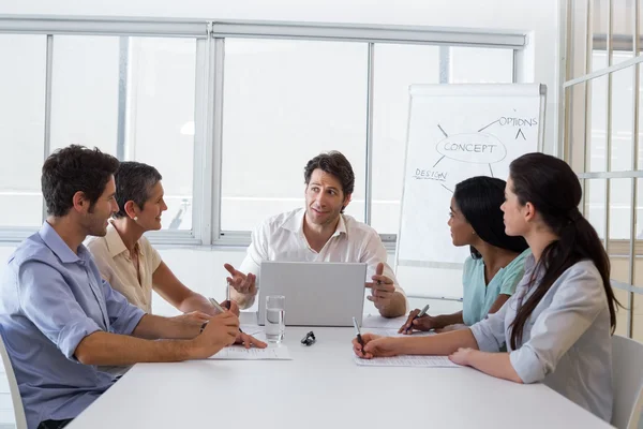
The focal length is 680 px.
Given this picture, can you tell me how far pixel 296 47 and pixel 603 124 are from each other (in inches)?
75.3

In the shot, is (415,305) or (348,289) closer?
(348,289)

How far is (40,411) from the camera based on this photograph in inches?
66.6

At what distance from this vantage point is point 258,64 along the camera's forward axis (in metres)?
4.33

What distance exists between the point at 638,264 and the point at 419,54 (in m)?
1.96

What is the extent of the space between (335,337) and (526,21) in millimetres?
2899

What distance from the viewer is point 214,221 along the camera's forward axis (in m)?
4.32

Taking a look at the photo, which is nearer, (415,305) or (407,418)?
(407,418)

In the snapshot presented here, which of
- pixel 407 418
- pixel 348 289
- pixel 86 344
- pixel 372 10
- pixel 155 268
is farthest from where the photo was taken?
pixel 372 10

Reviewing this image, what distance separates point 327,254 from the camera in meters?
2.90

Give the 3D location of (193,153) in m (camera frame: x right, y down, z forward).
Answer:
(-0.82, -0.39, 4.32)

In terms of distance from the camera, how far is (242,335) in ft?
6.20

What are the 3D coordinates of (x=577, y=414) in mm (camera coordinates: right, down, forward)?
(498, 390, 1321)

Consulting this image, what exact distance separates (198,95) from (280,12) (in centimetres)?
73

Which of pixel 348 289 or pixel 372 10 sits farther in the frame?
pixel 372 10

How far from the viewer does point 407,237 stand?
12.7 ft

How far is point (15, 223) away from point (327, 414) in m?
3.67

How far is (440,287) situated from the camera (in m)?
4.13

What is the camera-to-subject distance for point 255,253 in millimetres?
2979

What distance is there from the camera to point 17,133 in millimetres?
4301

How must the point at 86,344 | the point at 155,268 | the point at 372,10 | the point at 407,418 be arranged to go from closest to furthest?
the point at 407,418, the point at 86,344, the point at 155,268, the point at 372,10

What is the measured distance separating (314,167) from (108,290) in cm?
116

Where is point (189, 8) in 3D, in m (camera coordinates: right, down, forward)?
(-0.80, -1.24, 4.09)
